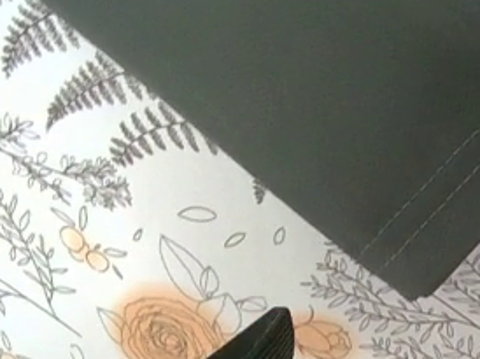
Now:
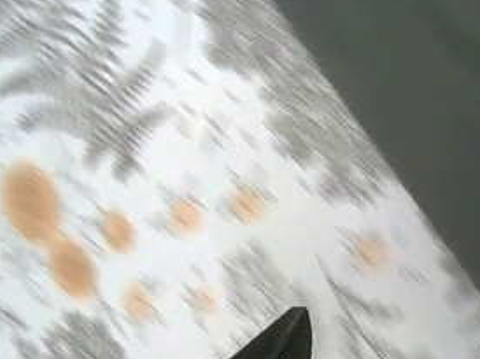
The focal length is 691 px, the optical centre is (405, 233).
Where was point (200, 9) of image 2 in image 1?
out of view
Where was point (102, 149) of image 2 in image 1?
out of view
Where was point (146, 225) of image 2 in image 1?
out of view
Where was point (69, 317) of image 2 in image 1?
out of view
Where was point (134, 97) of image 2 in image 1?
out of view
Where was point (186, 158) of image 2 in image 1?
out of view
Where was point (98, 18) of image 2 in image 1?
out of view
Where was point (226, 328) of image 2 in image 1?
out of view
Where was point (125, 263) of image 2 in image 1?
out of view
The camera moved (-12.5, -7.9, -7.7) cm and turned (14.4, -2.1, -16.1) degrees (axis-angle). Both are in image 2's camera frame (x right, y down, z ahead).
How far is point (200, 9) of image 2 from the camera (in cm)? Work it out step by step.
Match in image 1: out of view, so can't triangulate
Depth by eye ≈ 29.6 cm
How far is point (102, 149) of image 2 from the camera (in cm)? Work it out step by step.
Match in image 1: out of view, so can't triangulate
Depth by eye ≈ 33.1 cm
